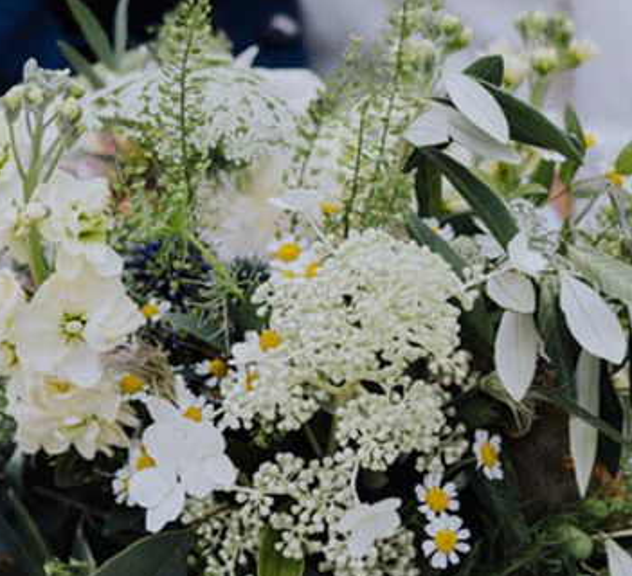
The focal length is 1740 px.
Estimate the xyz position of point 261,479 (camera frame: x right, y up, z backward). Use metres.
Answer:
(-0.04, -0.13, -1.19)

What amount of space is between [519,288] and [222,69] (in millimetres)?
320

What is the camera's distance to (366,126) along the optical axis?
49.5 inches

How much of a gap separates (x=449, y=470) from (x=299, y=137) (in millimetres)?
276

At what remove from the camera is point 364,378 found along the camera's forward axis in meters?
1.18

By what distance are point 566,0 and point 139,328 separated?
754 millimetres

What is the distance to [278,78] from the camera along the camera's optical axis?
1529mm

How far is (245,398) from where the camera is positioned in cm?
117

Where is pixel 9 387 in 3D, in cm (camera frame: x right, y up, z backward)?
(-21, -7, -120)

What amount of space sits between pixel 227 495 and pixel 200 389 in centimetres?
8

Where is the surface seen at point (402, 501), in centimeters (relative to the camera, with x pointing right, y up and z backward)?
(6, -15, -125)

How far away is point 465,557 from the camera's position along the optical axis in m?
1.27

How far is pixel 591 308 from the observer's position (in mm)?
1176

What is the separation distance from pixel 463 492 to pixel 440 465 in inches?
2.5

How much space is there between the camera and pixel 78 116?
1.22 m

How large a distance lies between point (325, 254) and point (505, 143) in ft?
0.49

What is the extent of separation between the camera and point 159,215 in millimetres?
1235

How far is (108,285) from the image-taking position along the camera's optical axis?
1.18m
